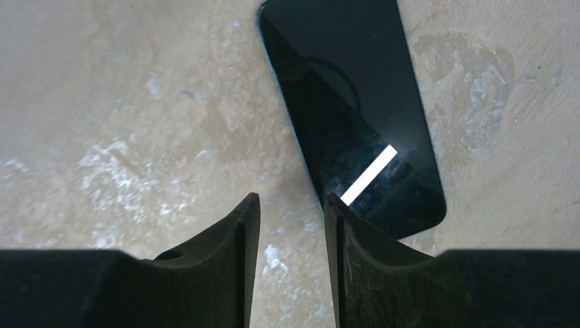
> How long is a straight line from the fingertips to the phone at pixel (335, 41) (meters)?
About 0.083 m.
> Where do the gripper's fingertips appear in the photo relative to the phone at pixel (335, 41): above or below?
Below.
